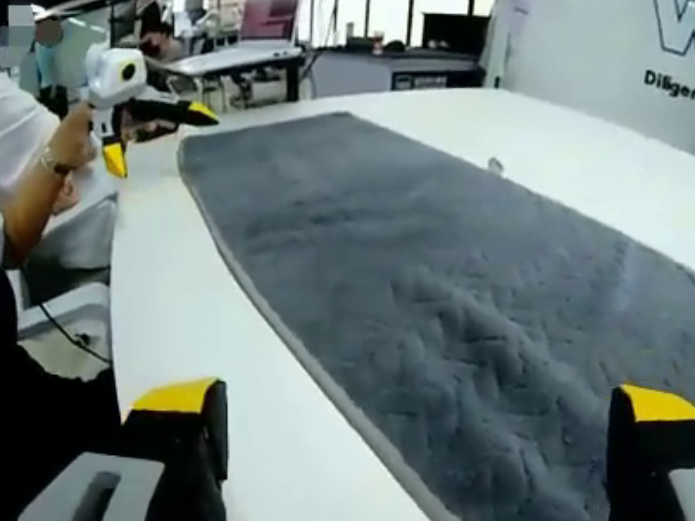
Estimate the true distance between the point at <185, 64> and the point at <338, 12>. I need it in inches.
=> 218.1 inches
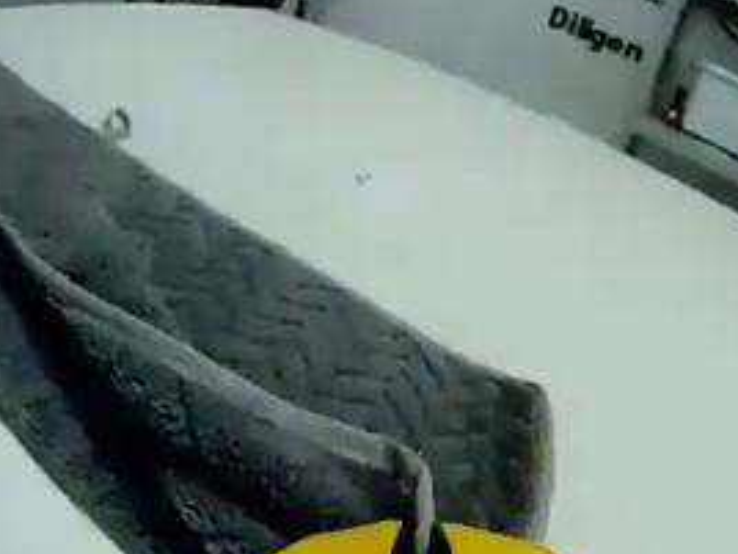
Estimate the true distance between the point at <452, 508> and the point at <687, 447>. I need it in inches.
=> 5.9 inches
